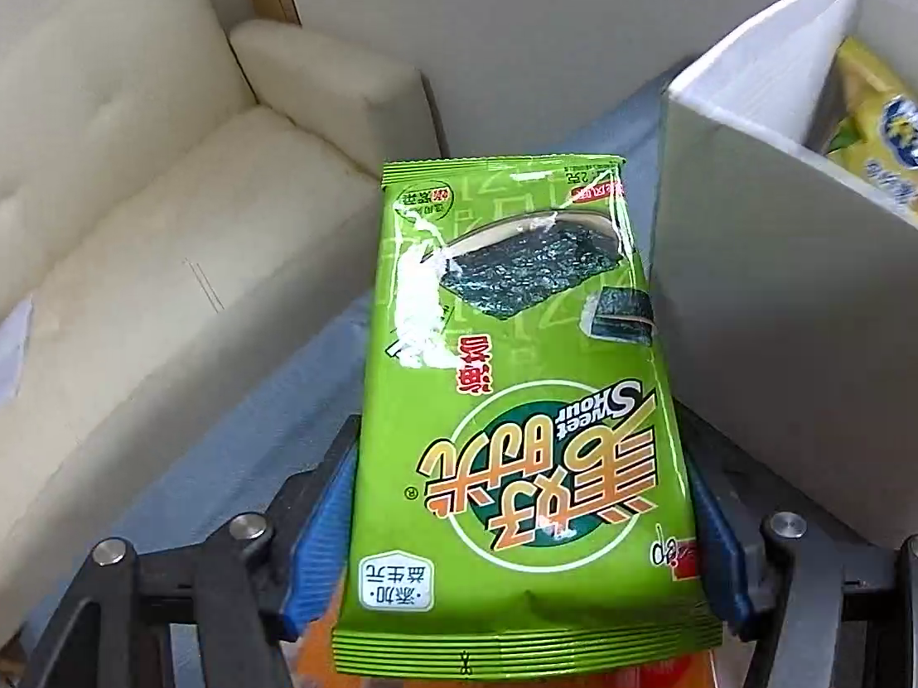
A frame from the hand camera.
Between the green seaweed snack bag and the cream sofa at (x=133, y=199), the one that lies farther from the camera is the cream sofa.
To grasp the green seaweed snack bag, the gripper must open about 6 cm.
The distance between the lens and the white storage box is 10 cm.
